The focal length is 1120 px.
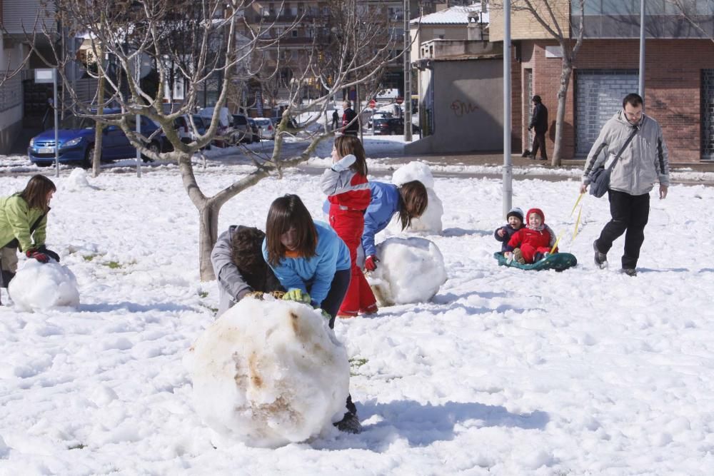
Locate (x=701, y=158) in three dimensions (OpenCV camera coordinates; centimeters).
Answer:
(923, -214, 2997)

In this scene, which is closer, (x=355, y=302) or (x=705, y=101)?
(x=355, y=302)

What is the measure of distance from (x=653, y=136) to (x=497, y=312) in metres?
2.58

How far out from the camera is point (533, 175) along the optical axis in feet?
80.4

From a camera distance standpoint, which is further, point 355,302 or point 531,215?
point 531,215

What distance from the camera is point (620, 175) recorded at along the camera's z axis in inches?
396

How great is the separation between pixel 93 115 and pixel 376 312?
3.42 meters

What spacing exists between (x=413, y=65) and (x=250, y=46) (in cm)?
3324

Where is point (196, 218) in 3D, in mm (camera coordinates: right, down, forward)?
(-2263, -272, 15789)

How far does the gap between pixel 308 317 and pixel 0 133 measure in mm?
31816

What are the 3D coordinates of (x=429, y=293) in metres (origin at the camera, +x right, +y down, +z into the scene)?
(0.60, 0.46, 9.29)

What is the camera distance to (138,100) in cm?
1152

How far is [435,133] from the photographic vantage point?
34.4m

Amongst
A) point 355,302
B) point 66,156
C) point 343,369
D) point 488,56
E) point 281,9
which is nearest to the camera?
point 343,369

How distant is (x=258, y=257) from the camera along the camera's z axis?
20.3 feet

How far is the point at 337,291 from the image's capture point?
6266 millimetres

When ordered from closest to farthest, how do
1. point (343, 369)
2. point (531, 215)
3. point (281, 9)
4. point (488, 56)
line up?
1. point (343, 369)
2. point (531, 215)
3. point (281, 9)
4. point (488, 56)

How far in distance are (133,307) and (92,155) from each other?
1901 centimetres

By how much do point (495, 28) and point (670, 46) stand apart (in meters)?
5.03

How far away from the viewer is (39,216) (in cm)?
941

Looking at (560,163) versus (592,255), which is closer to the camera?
(592,255)

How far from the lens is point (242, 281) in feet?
19.6

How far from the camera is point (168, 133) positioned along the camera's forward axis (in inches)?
428
